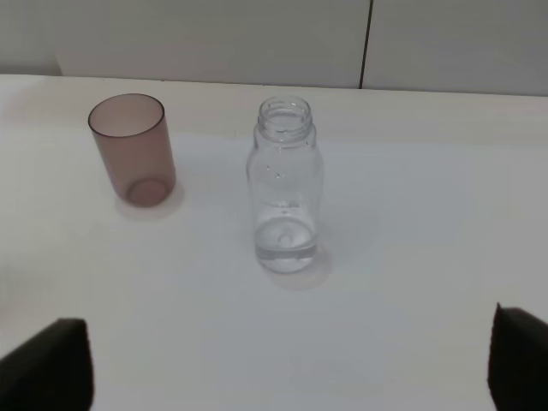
Q: Width across the bottle at [286, 183], please.
A: ~64 mm
Q: Width across the mauve-pink cup at [133, 150], please.
A: ~65 mm
Q: Where along the depth axis is the bottle at [286, 183], counting from the camera?
A: ~405 mm
Q: Tell me the distance between the camera and the mauve-pink cup at [133, 150].
A: ~474 mm
Q: what length is the mauve-pink cup at [133, 150]
A: ~114 mm
